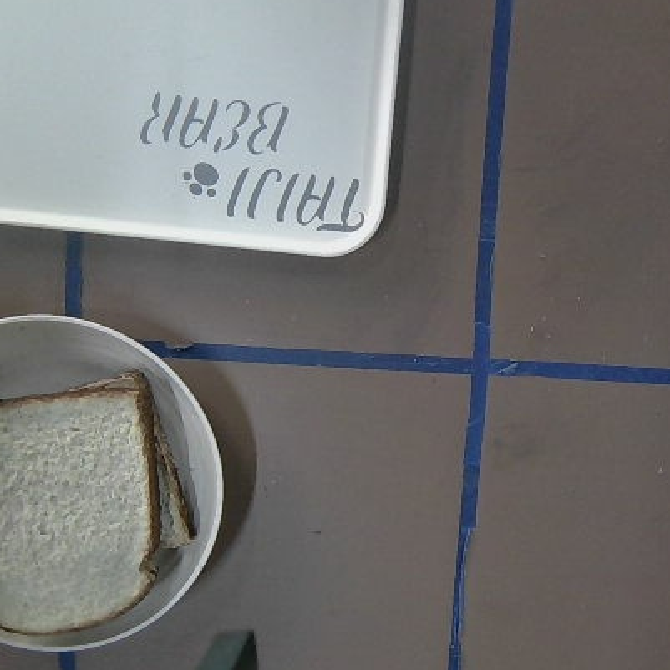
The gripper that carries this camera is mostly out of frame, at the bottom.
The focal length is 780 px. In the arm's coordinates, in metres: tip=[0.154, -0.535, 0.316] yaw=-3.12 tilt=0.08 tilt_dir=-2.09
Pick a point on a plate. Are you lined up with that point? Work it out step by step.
Plate: at (35, 355)
Going straight down, the gripper lands at: (432, 434)
Offset right in the picture ~ -0.231 m
Offset up in the picture ~ 0.056 m
Picture right, in the arm's axes = (cos(yaw), sin(yaw)) = (cos(-3.12), sin(-3.12)) = (-1.000, -0.022)
Picture up, in the arm's axes = (-sin(yaw), cos(yaw)) = (0.022, -1.000)
Move = offset right * picture right + offset up * picture up = -0.231 * (-1.000, -0.022) + 0.056 * (0.022, -1.000) = (0.232, -0.051) m
Target = tip + move = (0.154, -0.535) + (0.232, -0.051) = (0.386, -0.586) m
Length of the move = sqrt(0.232**2 + (-0.051)**2) = 0.238 m
Lined up (within 0.02 m)? 0.238 >= 0.02, so no
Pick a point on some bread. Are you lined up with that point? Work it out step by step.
Bread: at (57, 472)
Going straight down, the gripper lands at: (432, 434)
Offset right in the picture ~ -0.214 m
Offset up in the picture ~ -0.010 m
Picture right, in the arm's axes = (cos(yaw), sin(yaw)) = (cos(-3.12), sin(-3.12)) = (-1.000, -0.022)
Picture up, in the arm's axes = (-sin(yaw), cos(yaw)) = (0.022, -1.000)
Move = offset right * picture right + offset up * picture up = -0.214 * (-1.000, -0.022) + (-0.010) * (0.022, -1.000) = (0.214, 0.015) m
Target = tip + move = (0.154, -0.535) + (0.214, 0.015) = (0.368, -0.520) m
Length of the move = sqrt(0.214**2 + 0.015**2) = 0.215 m
Lined up (within 0.02 m)? 0.215 >= 0.02, so no
